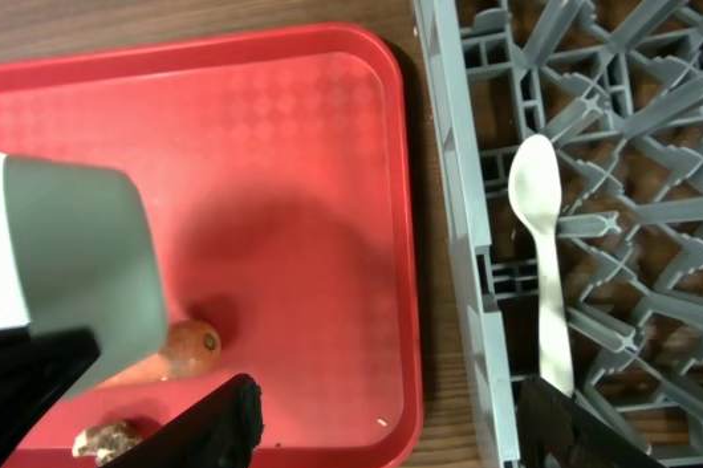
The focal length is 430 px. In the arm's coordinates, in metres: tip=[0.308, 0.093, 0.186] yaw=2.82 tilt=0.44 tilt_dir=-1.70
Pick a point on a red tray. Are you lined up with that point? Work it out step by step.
Red tray: pixel (246, 121)
Going straight down, the gripper lands at: (414, 294)
Error right in the picture ≈ -0.119 m
Error up in the picture ≈ 0.116 m
Picture right, in the arm's axes = (cos(yaw), sin(yaw)) = (cos(2.82), sin(2.82)) = (-0.949, 0.316)
Picture up, in the arm's axes = (-sin(yaw), cos(yaw)) = (-0.316, -0.949)
Move = error right · picture right + error up · picture up = -0.119 · (-0.949, 0.316) + 0.116 · (-0.316, -0.949) = (0.076, -0.148) m
New position = tip + move = (0.308, 0.093) + (0.076, -0.148) = (0.384, -0.055) m
Distance to move = √(0.076² + (-0.148)²) = 0.166 m
Lined up (within 0.02 m)? 0.166 ≥ 0.02, so no
